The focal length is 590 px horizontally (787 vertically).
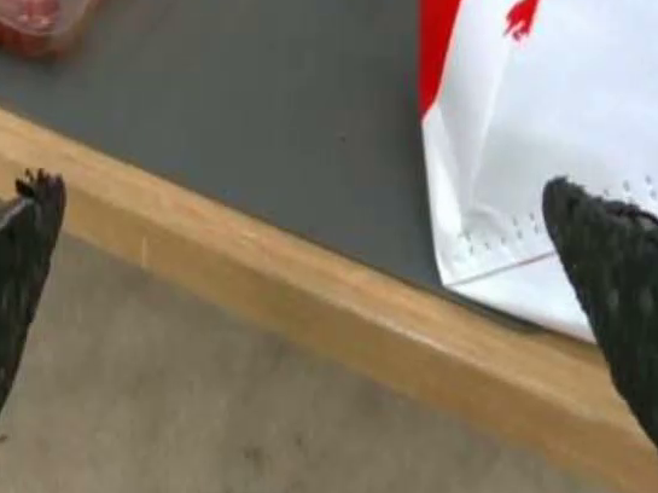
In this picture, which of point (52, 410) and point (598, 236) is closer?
point (598, 236)

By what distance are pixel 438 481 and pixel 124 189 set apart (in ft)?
3.004

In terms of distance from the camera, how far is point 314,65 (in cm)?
26.2

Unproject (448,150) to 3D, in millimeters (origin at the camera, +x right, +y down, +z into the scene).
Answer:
(38, -24, 195)

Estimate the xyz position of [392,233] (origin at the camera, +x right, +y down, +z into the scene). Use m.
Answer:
(0.022, -0.004, 0.214)

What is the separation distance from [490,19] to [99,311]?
3.406ft

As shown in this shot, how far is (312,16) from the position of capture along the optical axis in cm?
28.5

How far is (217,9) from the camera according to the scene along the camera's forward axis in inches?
10.91

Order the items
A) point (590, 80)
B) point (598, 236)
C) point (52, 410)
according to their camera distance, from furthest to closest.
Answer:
point (52, 410) → point (590, 80) → point (598, 236)

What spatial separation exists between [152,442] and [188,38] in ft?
2.638

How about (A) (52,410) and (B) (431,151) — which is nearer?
(B) (431,151)

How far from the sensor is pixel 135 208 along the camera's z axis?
0.676 ft

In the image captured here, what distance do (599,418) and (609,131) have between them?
67 mm

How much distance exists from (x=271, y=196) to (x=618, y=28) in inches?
4.59

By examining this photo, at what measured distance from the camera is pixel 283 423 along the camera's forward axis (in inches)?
40.58

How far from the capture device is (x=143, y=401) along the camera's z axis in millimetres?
999

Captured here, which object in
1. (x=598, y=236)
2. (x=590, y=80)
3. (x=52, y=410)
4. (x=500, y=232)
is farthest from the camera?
(x=52, y=410)

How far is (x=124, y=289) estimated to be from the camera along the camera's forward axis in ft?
3.656

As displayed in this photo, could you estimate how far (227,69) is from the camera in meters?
0.253

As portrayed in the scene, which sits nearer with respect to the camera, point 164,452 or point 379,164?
point 379,164

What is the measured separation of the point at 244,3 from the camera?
283 mm

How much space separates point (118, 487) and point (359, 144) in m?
0.825

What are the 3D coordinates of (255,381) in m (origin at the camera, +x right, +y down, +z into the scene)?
(-0.136, 0.181, 1.063)
